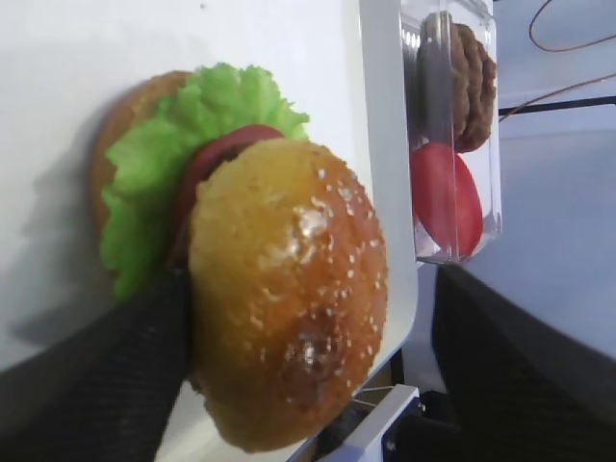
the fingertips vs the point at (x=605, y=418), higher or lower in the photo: Higher.
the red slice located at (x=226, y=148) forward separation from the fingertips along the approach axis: 3.6 cm.
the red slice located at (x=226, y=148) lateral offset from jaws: 2.5 cm left.
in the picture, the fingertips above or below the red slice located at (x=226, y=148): Below.
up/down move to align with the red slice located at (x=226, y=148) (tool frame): 3.5 cm up.
